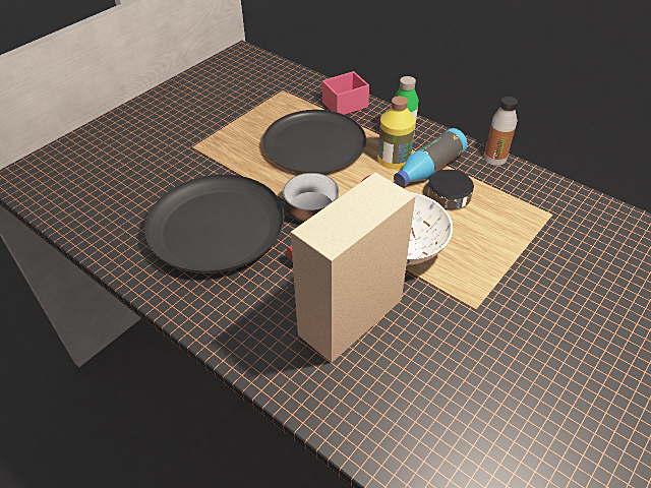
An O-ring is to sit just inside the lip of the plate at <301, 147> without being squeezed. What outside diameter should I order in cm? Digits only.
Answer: 21
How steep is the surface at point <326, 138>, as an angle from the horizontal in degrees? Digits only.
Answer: 0
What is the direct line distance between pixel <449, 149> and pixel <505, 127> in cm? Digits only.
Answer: 11
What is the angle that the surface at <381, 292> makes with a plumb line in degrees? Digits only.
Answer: 0
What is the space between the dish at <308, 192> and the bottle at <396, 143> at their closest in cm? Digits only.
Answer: 14
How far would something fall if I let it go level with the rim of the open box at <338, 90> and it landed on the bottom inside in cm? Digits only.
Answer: 5
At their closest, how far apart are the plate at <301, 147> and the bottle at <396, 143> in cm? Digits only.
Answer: 3
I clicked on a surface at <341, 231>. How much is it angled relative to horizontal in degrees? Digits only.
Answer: 0
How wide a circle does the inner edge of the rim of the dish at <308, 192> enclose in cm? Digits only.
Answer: 10
